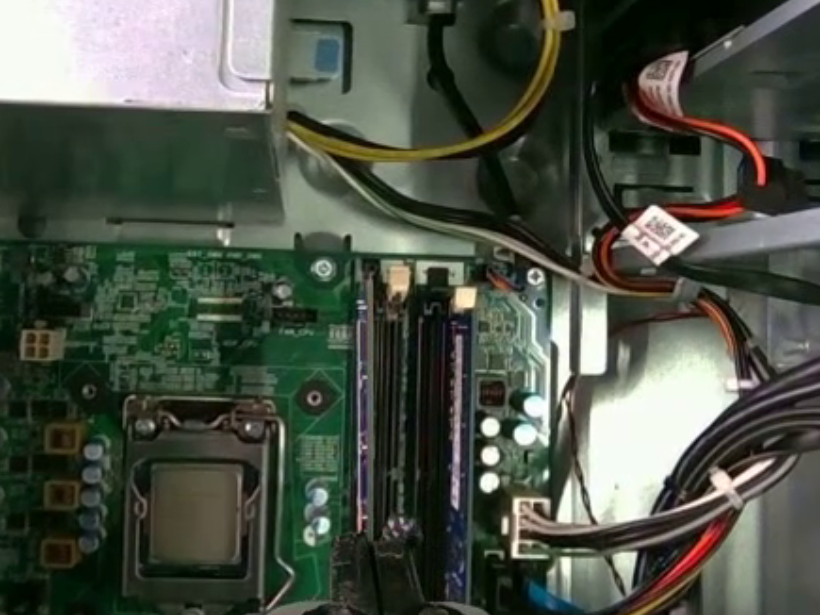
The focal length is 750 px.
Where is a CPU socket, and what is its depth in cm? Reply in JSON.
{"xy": [204, 455], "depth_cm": 24.4}
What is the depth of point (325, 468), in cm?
25.0
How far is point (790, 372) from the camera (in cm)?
20.1
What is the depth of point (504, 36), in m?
0.272
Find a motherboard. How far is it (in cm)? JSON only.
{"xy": [104, 446], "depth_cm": 24.3}
